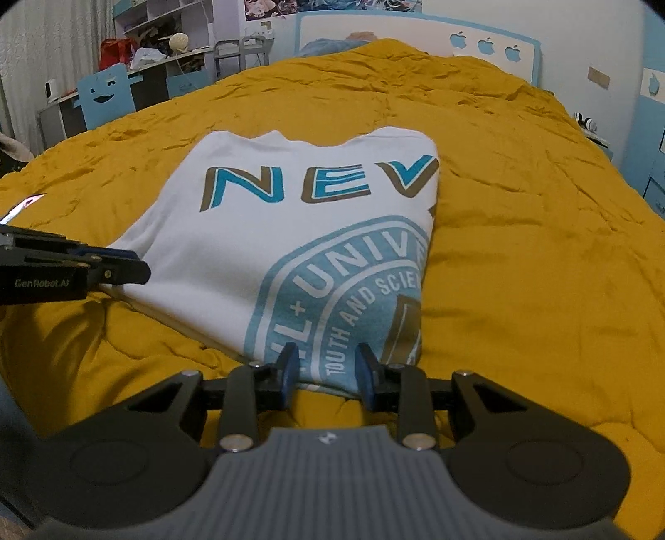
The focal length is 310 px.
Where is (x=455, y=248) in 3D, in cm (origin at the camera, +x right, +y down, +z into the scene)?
(9.1, -2.3, 21.1)

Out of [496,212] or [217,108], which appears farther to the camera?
[217,108]

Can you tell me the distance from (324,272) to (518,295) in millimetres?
121

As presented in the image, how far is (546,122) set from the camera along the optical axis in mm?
812

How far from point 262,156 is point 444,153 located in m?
0.27

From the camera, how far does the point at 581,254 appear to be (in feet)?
0.65

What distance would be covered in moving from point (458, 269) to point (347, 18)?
6.964 feet

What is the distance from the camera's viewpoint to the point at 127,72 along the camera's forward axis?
61.76 inches

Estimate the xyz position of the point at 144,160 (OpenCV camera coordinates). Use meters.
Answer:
(-0.312, -0.202, 0.430)

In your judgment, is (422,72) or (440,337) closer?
(440,337)

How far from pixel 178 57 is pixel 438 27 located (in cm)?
172.9

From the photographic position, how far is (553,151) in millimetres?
500

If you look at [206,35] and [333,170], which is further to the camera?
[206,35]

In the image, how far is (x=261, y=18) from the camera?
163.1 cm

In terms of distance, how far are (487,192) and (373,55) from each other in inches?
56.05

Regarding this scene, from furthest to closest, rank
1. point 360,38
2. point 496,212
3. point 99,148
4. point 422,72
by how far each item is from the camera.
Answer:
point 360,38
point 422,72
point 99,148
point 496,212

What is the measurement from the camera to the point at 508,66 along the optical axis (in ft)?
4.21

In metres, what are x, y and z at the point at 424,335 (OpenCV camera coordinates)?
(0.048, 0.028, 0.151)

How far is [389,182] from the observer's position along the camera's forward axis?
229 millimetres

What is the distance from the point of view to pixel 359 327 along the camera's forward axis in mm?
144

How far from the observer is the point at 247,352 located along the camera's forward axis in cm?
14.3

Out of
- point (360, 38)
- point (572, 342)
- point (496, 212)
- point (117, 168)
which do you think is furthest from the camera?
point (360, 38)

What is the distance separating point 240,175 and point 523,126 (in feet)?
2.77
